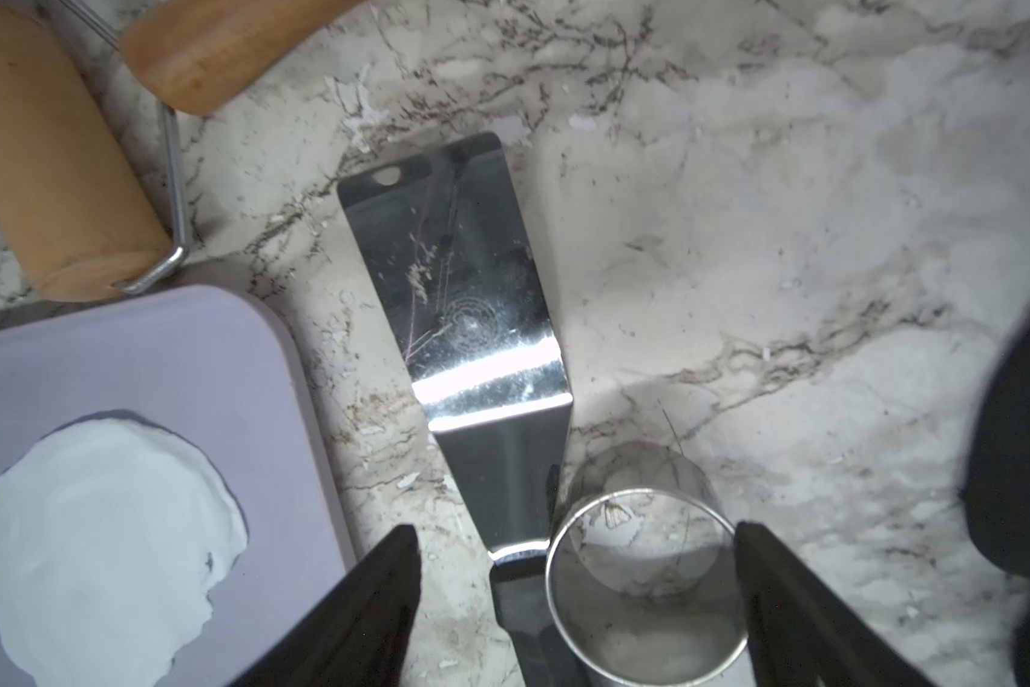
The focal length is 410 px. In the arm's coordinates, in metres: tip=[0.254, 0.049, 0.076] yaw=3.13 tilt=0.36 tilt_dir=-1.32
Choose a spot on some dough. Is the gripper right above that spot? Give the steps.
Dough: pixel (114, 529)
Going straight down, the gripper lands at: (587, 433)
Error right in the image ≈ -0.224 m
Error up in the image ≈ -0.054 m
Image right, in the arm's axes = (cos(yaw), sin(yaw)) = (cos(3.13), sin(3.13)) = (-1.000, 0.012)
Image up, in the arm's axes = (-sin(yaw), cos(yaw)) = (-0.012, -1.000)
Move = error right * image right + error up * image up = -0.224 * (-1.000, 0.012) + (-0.054) * (-0.012, -1.000) = (0.225, 0.051) m
Target = tip + move = (0.254, 0.049) + (0.225, 0.051) = (0.479, 0.100) m
Distance to move = sqrt(0.225^2 + 0.051^2) = 0.231 m
Lined up (within 0.02 m)? 0.231 >= 0.02, so no
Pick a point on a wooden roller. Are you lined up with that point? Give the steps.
Wooden roller: pixel (203, 44)
Going straight down, the gripper lands at: (587, 433)
Error right in the image ≈ -0.127 m
Error up in the image ≈ 0.130 m
Image right, in the arm's axes = (cos(yaw), sin(yaw)) = (cos(3.13), sin(3.13)) = (-1.000, 0.012)
Image up, in the arm's axes = (-sin(yaw), cos(yaw)) = (-0.012, -1.000)
Move = error right * image right + error up * image up = -0.127 * (-1.000, 0.012) + 0.130 * (-0.012, -1.000) = (0.125, -0.132) m
Target = tip + move = (0.254, 0.049) + (0.125, -0.132) = (0.379, -0.083) m
Distance to move = sqrt(0.125^2 + (-0.132)^2) = 0.182 m
Lined up (within 0.02 m)? 0.182 >= 0.02, so no
